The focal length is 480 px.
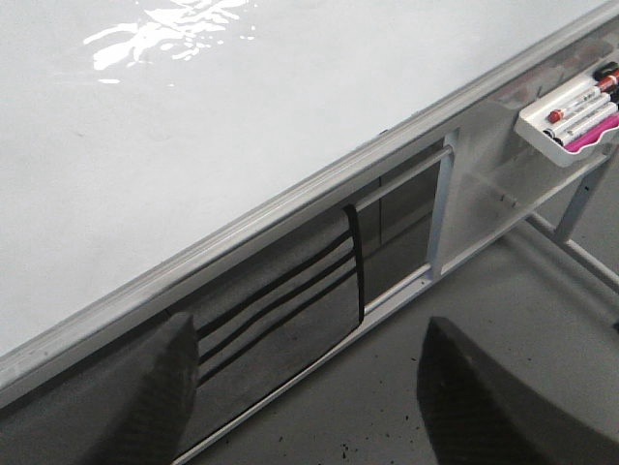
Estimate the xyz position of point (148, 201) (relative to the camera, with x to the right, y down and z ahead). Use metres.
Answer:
(-0.112, -0.008, 0.331)

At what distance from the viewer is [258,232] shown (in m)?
0.370

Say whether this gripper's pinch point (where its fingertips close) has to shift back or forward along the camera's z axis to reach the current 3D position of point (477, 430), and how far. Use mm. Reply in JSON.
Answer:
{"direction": "back", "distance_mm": 34}

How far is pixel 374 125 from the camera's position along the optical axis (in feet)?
1.290

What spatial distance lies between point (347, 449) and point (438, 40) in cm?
88.3

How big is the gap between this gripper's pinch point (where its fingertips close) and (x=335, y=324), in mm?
539

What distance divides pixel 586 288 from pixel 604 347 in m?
0.151

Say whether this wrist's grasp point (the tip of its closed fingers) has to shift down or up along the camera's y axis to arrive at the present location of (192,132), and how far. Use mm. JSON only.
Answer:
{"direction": "up", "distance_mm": 89}

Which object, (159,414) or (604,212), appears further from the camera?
(604,212)

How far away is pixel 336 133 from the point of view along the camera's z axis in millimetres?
380

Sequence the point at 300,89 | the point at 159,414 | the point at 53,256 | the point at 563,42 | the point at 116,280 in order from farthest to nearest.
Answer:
1. the point at 563,42
2. the point at 300,89
3. the point at 116,280
4. the point at 53,256
5. the point at 159,414

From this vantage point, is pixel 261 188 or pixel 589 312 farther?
pixel 589 312

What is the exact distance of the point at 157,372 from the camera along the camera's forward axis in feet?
0.281

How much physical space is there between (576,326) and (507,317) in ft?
0.499

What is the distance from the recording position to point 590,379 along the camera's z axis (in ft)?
3.435

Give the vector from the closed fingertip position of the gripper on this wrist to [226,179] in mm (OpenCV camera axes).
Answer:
(-61, -58, 235)

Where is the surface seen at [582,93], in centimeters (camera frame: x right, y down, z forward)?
(34.2, -15.0, 60.4)

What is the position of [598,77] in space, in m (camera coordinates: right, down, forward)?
(0.371, -0.175, 0.620)

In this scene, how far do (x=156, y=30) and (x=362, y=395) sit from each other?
95.1cm

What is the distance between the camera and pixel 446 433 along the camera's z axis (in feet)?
0.317

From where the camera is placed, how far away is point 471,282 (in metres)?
1.217

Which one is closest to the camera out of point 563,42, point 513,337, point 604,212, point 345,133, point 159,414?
point 159,414

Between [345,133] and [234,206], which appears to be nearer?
[234,206]

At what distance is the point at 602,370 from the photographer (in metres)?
1.055

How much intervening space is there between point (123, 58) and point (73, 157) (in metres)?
0.070

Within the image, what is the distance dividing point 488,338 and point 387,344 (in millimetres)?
236

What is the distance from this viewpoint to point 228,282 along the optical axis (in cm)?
45.1
